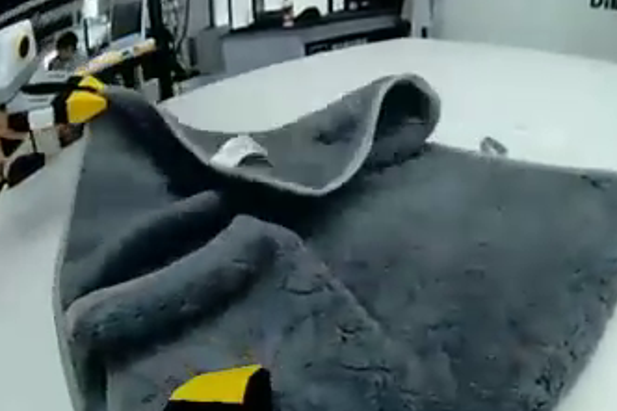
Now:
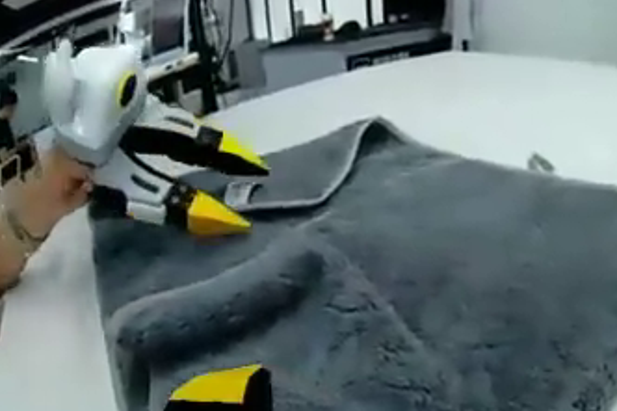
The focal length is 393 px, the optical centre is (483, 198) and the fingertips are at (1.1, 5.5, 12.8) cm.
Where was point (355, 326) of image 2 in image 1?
[312, 308]
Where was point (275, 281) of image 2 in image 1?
[230, 267]
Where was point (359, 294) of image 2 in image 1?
[314, 276]
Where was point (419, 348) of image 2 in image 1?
[376, 329]
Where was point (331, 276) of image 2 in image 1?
[285, 258]
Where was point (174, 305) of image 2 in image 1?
[128, 296]
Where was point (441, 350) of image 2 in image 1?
[398, 332]
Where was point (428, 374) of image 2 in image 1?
[387, 354]
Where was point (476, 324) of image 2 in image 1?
[433, 304]
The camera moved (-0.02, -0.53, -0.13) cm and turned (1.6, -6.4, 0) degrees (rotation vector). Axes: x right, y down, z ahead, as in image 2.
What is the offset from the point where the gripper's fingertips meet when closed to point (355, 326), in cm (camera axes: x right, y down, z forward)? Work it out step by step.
Same point in image 1: (312, 308)
Lens distortion: large, but it mostly cancels out here
With the camera's turn undone = (312, 308) rotated by (-1.6, 6.4, 0) degrees = (361, 315)
Shift in y = 315 - 326 = -11 px
Pixels from centre = 315 - 198 = 117 px
Depth = (focal length × move down - pixels from centre × move ahead) / shift = (393 × (-0.53) - 117 × (-0.13)) / (-11) = (-208.29 - (-15.21)) / (-11) = -193.08 / (-11) = 17.6 cm
Right of the camera ≈ -6.1 cm
Down from the camera ≈ 6.1 cm
Offset = (right, down, depth) - fingertips = (-6.1, 6.1, 17.6) - (1.1, 5.5, 12.8) = (-7.2, 0.6, 4.8) cm
Between the fingers? no
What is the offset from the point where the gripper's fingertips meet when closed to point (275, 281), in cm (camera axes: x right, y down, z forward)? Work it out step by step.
Same point in image 1: (230, 267)
Lens distortion: too large to triangulate
Depth by eye ≈ 17.7 cm
Right of the camera ≈ -10.6 cm
Down from the camera ≈ 4.2 cm
Offset = (right, down, depth) - fingertips = (-10.6, 4.2, 17.7) - (1.1, 5.5, 12.8) = (-11.7, -1.3, 4.9) cm
Between the fingers? no
